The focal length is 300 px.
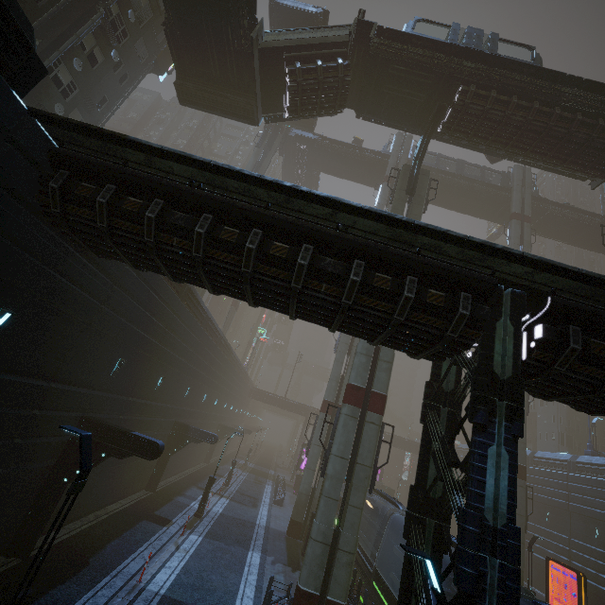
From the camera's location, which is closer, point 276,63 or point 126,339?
point 126,339

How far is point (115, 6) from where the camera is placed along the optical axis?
1923 cm

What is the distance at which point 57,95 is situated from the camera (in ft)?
57.0

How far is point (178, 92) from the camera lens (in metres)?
21.5

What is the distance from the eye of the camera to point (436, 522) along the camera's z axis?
811cm

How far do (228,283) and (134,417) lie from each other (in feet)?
44.2

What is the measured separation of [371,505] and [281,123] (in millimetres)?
39961

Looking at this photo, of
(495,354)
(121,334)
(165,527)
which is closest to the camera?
(495,354)

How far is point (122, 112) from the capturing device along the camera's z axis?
64188mm

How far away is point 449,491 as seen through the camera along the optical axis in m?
6.87

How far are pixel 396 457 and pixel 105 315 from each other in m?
84.6

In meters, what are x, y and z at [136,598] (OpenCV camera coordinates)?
(-6.04, 10.78, 11.01)

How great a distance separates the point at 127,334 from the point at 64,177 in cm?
803

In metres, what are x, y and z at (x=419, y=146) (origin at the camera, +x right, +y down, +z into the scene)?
(8.42, -11.29, 21.83)

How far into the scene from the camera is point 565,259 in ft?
216

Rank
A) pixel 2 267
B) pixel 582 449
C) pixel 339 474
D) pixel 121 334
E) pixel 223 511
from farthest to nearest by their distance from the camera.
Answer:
pixel 582 449 → pixel 223 511 → pixel 339 474 → pixel 121 334 → pixel 2 267

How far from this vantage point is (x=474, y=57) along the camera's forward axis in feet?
59.7

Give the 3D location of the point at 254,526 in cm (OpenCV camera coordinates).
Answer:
(-353, 1655, 2239)

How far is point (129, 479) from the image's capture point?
64.4 feet

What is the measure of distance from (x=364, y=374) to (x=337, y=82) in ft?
59.8

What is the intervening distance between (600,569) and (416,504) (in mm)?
35490

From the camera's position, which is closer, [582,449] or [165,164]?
[165,164]

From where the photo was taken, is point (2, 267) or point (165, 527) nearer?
point (2, 267)
